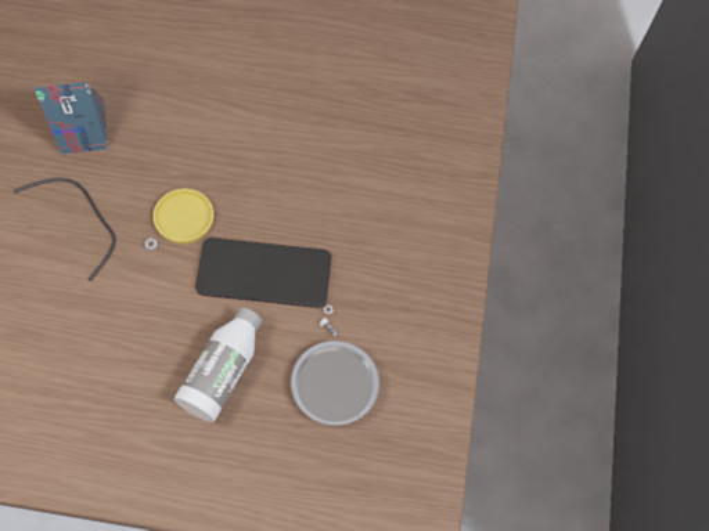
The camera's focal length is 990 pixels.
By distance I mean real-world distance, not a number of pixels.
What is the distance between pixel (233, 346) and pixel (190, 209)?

21.1 cm

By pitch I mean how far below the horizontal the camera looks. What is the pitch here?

65 degrees

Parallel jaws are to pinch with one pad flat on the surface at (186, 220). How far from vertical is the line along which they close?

0 degrees

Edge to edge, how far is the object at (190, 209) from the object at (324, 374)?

19.6 cm

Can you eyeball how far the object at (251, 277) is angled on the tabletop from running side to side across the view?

5 degrees

